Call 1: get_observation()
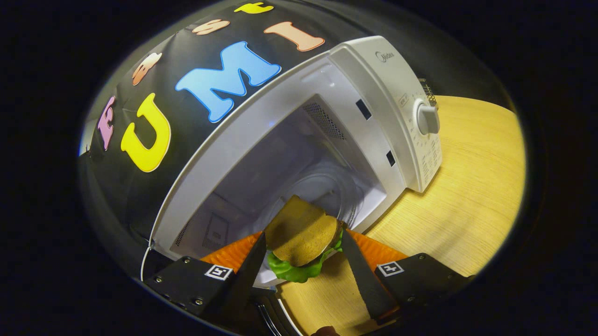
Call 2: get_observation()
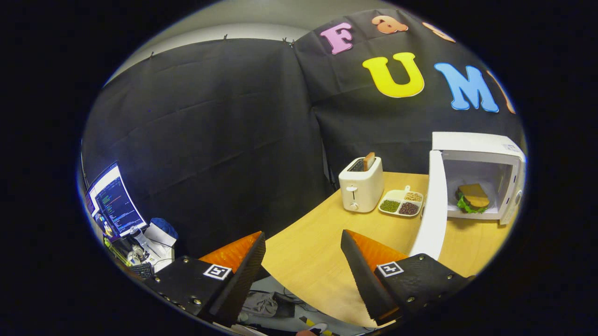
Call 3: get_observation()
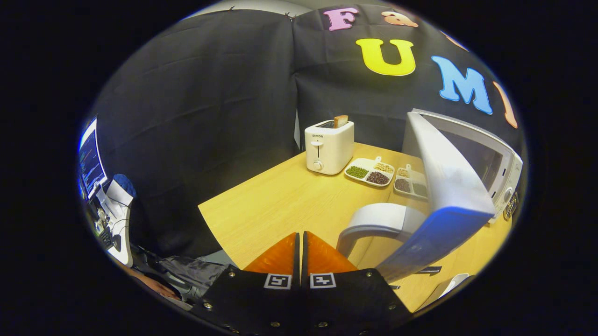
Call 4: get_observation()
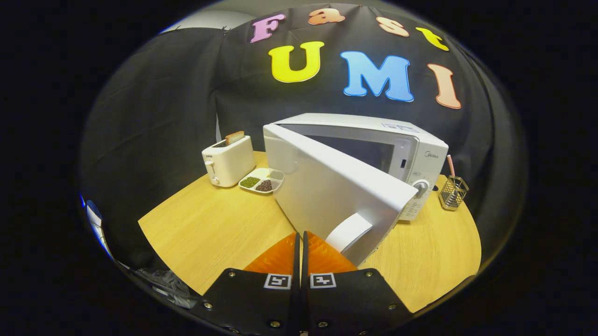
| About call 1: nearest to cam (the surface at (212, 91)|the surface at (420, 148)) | The surface at (420, 148) |
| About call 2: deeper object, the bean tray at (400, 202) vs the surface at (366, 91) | The surface at (366, 91) |
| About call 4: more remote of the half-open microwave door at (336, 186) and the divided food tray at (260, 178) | The divided food tray |
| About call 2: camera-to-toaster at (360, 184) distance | 459 millimetres |
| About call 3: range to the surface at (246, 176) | 850 millimetres |
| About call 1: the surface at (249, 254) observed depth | 94 millimetres |
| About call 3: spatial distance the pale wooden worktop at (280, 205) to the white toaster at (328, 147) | 232 millimetres |
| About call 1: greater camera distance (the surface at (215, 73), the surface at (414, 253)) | The surface at (215, 73) |
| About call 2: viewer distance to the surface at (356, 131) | 842 millimetres |
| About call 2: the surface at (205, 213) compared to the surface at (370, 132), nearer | The surface at (205, 213) |
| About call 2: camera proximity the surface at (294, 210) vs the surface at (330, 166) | The surface at (294, 210) |
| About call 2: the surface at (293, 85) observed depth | 846 millimetres |
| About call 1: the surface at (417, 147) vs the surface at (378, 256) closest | The surface at (378, 256) |
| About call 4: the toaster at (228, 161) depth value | 489 millimetres |
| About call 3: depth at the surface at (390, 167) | 481 millimetres |
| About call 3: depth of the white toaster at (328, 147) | 437 millimetres |
